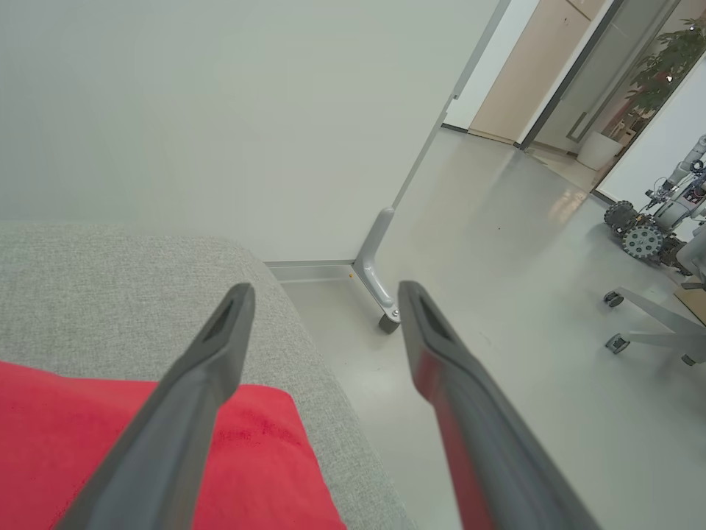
[INFO] the spot at (453, 48) depth: 62.8 cm
[INFO] depth reading for the spot at (290, 86): 53.7 cm
[INFO] distance camera to the spot at (420, 111): 68.3 cm
